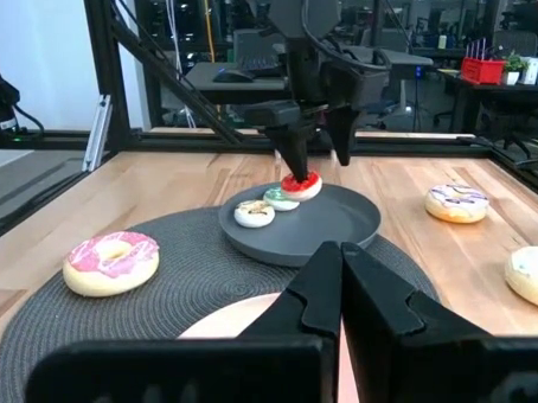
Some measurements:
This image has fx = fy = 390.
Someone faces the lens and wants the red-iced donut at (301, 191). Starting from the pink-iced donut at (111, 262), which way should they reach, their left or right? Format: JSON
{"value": "left"}
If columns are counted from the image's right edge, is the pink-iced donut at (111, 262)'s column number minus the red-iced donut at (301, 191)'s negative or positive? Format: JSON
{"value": "positive"}
